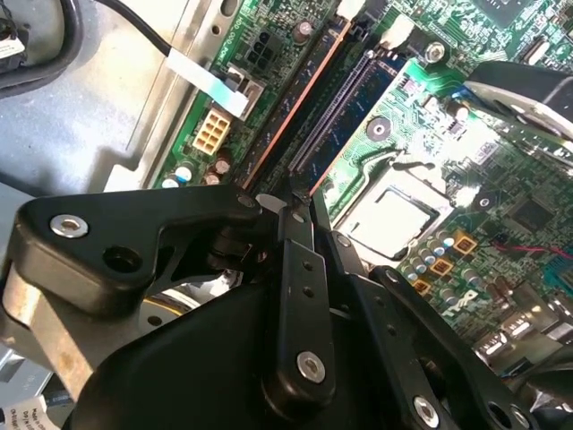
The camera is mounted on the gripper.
Camera distance of the surface at (476, 90)? Answer in a sentence. The surface at (476, 90) appears at a camera distance of 0.134 metres.
What's the camera depth reading for the surface at (277, 350)? Answer in a sentence. The distance from the camera to the surface at (277, 350) is 0.064 metres.
Looking at this photo, what's the depth of the surface at (349, 52)? Answer in a sentence. As far as I can tell, the surface at (349, 52) is 0.146 metres from the camera.
